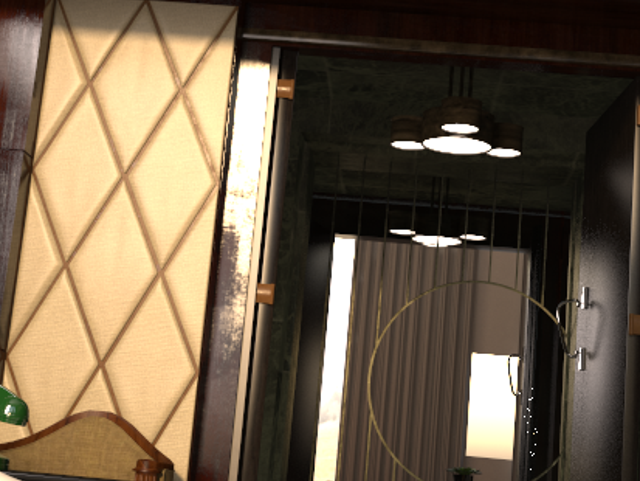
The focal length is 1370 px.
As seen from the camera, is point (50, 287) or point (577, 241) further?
point (577, 241)

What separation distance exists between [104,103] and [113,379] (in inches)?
34.3

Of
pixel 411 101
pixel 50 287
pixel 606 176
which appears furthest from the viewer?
pixel 411 101

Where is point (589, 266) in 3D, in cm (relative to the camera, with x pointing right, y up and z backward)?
(97, -9, -496)

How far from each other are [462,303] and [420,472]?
0.76 meters

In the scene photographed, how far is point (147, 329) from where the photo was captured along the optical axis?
13.9 feet

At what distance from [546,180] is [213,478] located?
2555 mm

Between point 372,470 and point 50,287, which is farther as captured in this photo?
point 372,470

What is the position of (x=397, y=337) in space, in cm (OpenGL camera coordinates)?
(34, -43, -611)

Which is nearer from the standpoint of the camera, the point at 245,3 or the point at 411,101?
the point at 245,3

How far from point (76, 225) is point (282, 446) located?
1.92 metres

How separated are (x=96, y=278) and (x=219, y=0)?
98 centimetres

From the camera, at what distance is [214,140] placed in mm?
4324

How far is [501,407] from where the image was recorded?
604cm

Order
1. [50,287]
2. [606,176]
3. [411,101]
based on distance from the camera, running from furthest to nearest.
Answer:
[411,101] > [606,176] > [50,287]

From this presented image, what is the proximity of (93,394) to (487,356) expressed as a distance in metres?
2.36

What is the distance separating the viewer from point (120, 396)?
13.8ft

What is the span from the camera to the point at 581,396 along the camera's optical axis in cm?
492

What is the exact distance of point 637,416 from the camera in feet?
14.1

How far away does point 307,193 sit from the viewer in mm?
6074

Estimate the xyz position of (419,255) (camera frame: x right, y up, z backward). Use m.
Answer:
(0.44, -0.06, -6.17)

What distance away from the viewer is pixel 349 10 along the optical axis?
14.8ft

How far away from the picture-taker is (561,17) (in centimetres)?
441
